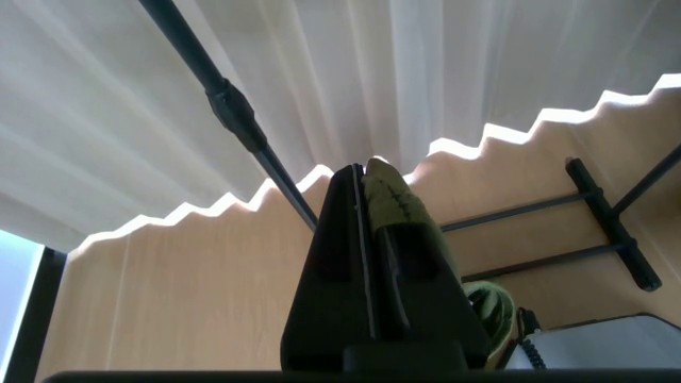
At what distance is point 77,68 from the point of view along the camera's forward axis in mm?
748

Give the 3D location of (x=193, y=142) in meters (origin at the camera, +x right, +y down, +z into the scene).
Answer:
(-0.391, -0.133, 0.978)

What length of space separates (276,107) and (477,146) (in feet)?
2.261

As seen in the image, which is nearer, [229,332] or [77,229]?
[229,332]

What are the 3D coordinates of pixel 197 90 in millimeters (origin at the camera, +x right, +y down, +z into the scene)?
(-328, -238, 846)

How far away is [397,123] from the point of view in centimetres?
99.0

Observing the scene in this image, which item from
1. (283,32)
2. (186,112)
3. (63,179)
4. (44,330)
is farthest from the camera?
(44,330)

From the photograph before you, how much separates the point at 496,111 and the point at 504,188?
248 mm

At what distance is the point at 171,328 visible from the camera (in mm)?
1136

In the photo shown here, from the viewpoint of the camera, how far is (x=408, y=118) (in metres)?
0.975

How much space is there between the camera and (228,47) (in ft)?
2.482

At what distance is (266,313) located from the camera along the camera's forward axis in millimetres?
1086

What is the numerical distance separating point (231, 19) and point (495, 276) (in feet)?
3.019

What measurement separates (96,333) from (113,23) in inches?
40.67

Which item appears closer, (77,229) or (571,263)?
(571,263)

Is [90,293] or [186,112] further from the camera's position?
[90,293]

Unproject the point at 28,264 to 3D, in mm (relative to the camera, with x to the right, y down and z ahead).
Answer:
(-1117, 276, 1282)

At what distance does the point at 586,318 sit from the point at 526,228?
0.272 metres

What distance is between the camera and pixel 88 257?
53.22 inches

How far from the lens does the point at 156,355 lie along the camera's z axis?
1102mm

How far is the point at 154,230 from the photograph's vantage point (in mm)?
1340

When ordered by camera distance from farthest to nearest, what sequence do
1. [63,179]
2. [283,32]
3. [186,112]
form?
[63,179] > [186,112] > [283,32]

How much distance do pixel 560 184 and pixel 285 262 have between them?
0.897m
